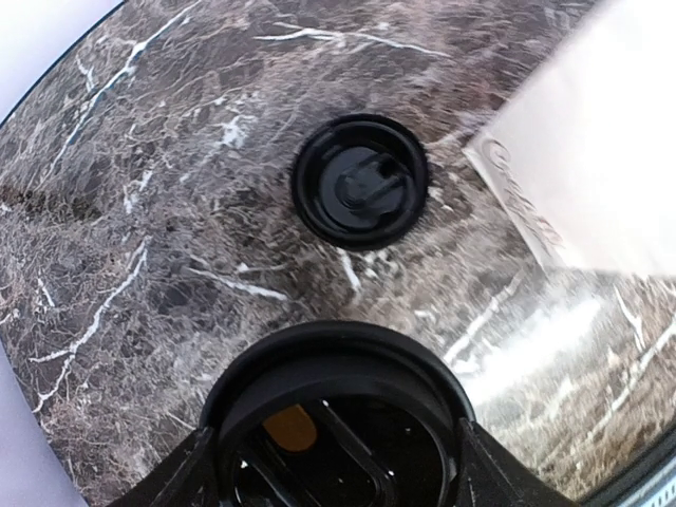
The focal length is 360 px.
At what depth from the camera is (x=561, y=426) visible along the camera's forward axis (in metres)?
0.247

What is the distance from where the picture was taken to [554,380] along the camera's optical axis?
9.81 inches

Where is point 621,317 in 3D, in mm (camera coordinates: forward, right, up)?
(242, 256, -55)

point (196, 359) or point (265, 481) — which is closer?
point (265, 481)

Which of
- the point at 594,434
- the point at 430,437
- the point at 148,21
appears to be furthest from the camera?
the point at 148,21

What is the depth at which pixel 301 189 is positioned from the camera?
0.230 m

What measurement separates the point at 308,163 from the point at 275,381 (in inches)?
6.77

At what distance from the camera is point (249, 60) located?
28.2 cm

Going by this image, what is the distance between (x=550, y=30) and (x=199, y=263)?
385 mm

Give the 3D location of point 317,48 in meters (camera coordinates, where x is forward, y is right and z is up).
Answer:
(0.275, -0.010, 0.176)

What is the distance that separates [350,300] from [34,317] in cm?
35.0

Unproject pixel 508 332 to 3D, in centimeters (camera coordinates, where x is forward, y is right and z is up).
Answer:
(25.5, 14.0, -6.0)

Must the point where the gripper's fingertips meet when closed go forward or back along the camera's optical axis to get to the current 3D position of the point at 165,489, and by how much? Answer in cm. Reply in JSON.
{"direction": "back", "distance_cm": 3.4}

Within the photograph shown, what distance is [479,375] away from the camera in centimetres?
25.7

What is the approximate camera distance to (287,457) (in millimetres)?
88

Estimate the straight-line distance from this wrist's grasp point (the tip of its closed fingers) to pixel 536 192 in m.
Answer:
0.178

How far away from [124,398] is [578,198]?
0.392 m

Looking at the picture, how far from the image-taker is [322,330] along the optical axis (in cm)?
9.7

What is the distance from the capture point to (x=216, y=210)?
0.928 ft

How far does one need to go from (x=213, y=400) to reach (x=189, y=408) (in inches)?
9.17

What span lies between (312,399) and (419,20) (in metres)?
0.313

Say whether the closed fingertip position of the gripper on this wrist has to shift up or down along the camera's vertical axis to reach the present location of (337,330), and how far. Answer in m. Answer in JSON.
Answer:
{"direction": "up", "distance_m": 0.034}

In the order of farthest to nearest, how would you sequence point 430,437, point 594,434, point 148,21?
point 148,21
point 594,434
point 430,437

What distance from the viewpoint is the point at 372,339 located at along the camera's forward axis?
96 millimetres

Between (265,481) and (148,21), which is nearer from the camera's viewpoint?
(265,481)

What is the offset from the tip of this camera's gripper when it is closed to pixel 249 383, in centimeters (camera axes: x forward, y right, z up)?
(0.0, -2.4, 1.9)
